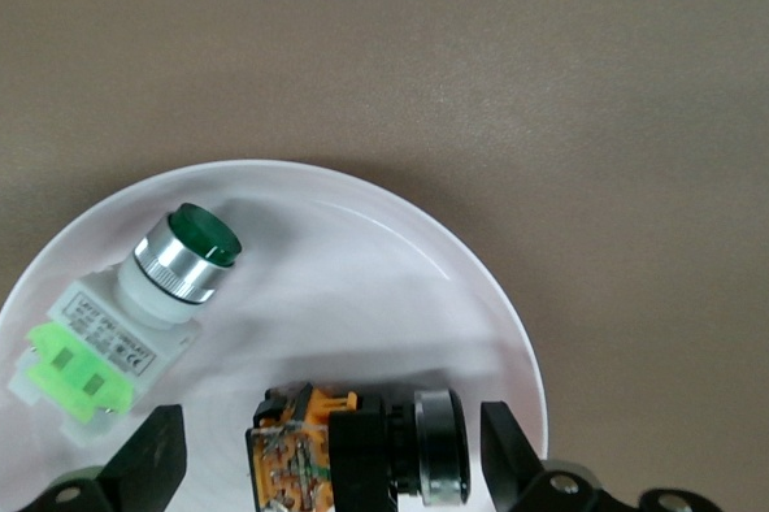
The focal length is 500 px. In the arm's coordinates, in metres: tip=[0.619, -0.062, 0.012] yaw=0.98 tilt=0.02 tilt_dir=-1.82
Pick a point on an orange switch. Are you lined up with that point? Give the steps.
Orange switch: at (348, 456)
Going straight down, the gripper lands at: (332, 412)
Error right in the image ≈ 0.006 m
Error up in the image ≈ -0.008 m
Image right, in the arm's axes = (cos(yaw), sin(yaw)) = (cos(0.98), sin(0.98)) = (0.557, 0.830)
Image up, in the arm's axes = (-sin(yaw), cos(yaw)) = (-0.830, 0.557)
Move = error right × image right + error up × image up = 0.006 × (0.557, 0.830) + (-0.008) × (-0.830, 0.557) = (0.010, 0.001) m
New position = tip + move = (0.619, -0.062) + (0.010, 0.001) = (0.629, -0.061) m
Length of the move = √(0.010² + 0.001²) = 0.010 m
Lined up (within 0.02 m)? 0.010 < 0.02, so yes
